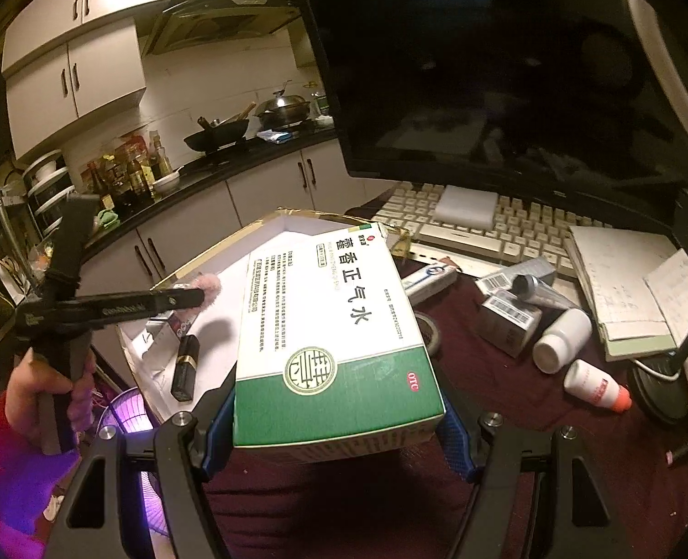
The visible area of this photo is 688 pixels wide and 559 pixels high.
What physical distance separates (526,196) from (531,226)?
0.056 metres

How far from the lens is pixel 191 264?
0.341 m

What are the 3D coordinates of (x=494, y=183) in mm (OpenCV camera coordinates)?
(212, -137, 340)

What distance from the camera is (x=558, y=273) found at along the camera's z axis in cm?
25.6

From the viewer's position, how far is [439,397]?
0.252 feet

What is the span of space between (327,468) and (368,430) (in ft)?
0.391

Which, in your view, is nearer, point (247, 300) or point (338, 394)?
point (338, 394)

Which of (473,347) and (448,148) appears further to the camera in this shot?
(448,148)

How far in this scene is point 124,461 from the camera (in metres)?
0.050

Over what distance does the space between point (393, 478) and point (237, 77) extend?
1808 mm

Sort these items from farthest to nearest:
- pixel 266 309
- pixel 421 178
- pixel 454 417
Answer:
pixel 421 178
pixel 266 309
pixel 454 417

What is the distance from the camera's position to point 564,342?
0.167 m

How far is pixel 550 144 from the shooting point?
0.828 feet

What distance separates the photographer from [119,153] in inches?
31.77

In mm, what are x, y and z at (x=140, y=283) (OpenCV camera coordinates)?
(-718, 9, 808)

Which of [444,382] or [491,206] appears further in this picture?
[491,206]

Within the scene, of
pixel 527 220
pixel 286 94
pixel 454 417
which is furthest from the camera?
pixel 286 94

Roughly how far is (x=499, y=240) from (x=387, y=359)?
0.922 ft

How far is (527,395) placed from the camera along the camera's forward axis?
6.63 inches

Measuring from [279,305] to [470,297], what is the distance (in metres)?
0.220

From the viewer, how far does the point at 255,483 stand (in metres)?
0.150

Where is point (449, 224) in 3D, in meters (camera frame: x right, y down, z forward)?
(0.136, -0.071, 0.338)

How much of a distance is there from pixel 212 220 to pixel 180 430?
1041 millimetres
